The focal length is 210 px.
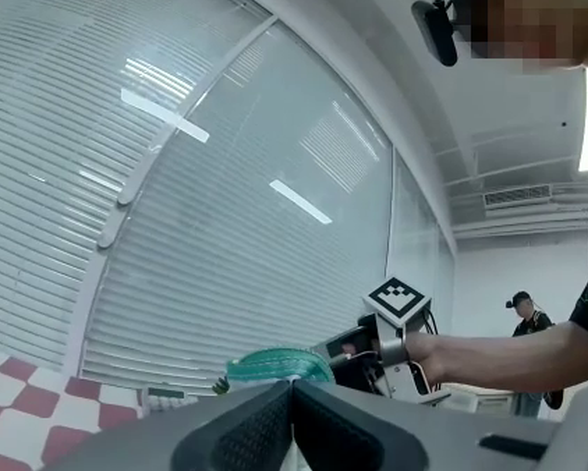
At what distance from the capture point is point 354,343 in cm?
21.9

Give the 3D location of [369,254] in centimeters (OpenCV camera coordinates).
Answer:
(36.6, 8.4, 98.1)

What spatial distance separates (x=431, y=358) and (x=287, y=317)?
49.0 cm

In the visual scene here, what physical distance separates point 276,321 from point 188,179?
1.540 feet

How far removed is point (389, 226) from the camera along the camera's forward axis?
116.6 cm

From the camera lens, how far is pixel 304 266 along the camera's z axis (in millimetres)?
702

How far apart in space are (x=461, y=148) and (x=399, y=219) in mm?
1920

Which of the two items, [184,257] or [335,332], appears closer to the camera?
[184,257]

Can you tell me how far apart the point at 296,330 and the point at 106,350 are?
0.53 metres

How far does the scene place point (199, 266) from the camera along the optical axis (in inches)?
19.08

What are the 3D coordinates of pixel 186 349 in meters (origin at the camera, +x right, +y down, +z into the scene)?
(-0.260, 0.264, 0.418)

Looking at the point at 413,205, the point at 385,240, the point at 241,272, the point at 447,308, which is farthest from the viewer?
the point at 447,308

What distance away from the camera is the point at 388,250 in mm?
1104

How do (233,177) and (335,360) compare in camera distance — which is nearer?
(335,360)

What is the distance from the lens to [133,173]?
393mm

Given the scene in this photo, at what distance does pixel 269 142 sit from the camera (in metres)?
0.70

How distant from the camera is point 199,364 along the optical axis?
0.43 m

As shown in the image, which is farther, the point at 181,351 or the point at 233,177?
the point at 233,177

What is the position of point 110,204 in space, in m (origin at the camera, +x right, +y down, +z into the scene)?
(-0.380, -0.081, 0.361)

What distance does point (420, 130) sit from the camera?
2.14 m

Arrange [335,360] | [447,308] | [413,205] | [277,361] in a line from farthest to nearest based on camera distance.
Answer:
[447,308], [413,205], [335,360], [277,361]

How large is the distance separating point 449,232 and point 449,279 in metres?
0.62

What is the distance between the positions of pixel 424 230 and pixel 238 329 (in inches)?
69.05
